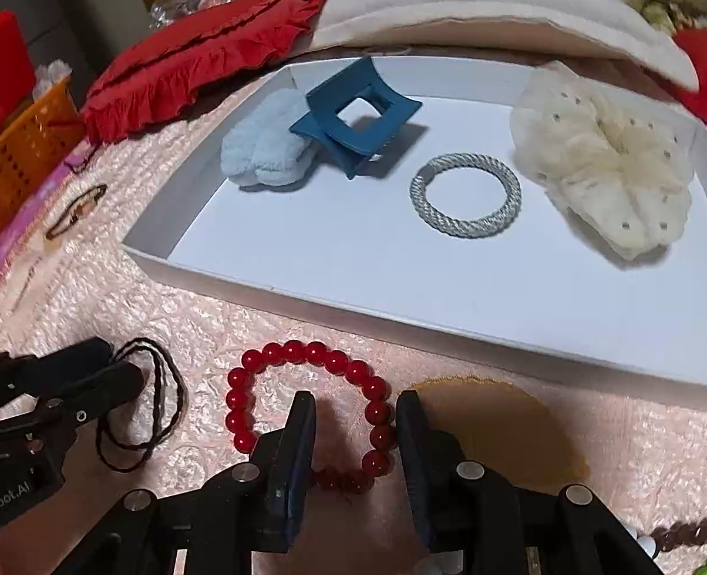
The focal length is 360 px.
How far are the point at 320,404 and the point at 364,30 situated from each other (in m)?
0.338

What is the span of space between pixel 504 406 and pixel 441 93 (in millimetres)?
224

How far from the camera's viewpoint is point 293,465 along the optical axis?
7.8 centimetres

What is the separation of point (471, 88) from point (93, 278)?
11.87 inches

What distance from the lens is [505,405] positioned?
11.7 cm

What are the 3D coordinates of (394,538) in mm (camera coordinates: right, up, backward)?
(14, -82, -98)

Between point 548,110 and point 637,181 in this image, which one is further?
point 548,110

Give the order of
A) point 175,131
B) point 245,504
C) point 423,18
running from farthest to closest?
point 175,131
point 423,18
point 245,504

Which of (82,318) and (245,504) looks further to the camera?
(82,318)

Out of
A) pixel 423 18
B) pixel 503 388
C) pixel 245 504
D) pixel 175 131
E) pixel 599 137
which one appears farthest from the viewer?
pixel 175 131

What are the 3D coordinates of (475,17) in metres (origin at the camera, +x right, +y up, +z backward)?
(0.106, 0.238, -0.239)

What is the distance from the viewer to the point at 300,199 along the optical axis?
0.649 feet

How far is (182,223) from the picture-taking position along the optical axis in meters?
0.204

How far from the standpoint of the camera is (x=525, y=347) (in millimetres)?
102

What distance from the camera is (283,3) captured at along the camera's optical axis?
31.1 centimetres

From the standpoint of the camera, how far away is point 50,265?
0.238m

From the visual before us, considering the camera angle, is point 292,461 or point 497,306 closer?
point 292,461

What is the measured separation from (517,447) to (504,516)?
0.056m

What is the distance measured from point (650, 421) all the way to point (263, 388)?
157 millimetres

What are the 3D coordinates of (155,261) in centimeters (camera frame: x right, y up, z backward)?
(-9.8, 1.4, -16.1)

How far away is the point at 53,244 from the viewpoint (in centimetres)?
25.8

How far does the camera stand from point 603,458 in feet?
0.315

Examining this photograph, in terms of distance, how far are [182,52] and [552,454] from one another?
42.8cm
